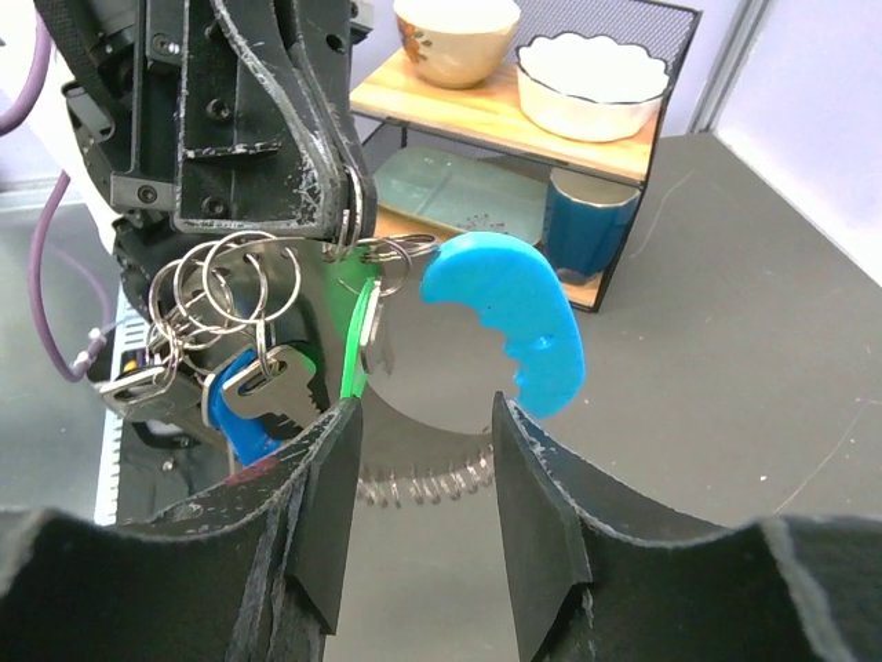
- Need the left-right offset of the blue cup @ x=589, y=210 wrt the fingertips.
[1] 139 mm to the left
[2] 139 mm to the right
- [2]
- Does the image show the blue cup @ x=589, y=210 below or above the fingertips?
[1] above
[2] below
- [1]
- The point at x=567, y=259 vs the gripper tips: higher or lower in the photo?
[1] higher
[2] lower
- [1]
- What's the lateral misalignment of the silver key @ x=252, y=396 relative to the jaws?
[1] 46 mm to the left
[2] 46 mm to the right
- [1]
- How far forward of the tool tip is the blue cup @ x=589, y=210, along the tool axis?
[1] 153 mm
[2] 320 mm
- [2]
